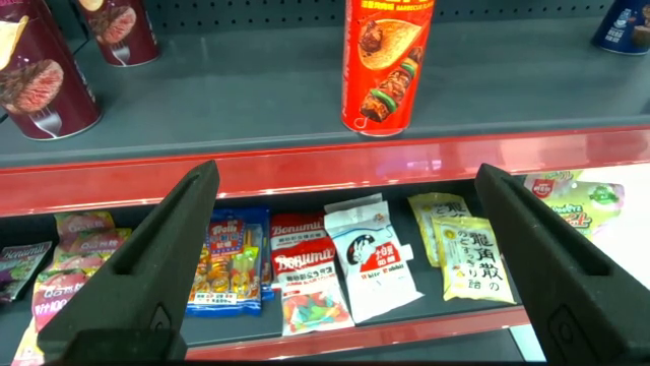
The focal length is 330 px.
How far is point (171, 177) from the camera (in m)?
0.28
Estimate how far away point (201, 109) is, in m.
0.33
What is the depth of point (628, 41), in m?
0.43
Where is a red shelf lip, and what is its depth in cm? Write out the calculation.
Position in the image: (305, 168)
Edge pixels: (322, 146), (326, 189)
Size in pixels = sqrt((326 - 322)**2 + (189 - 146)**2) = 43 px
True size ~ 3.9 cm
Depth = focal length * true size / size in pixels = 330 * 3.9 / 43 = 29.9 cm
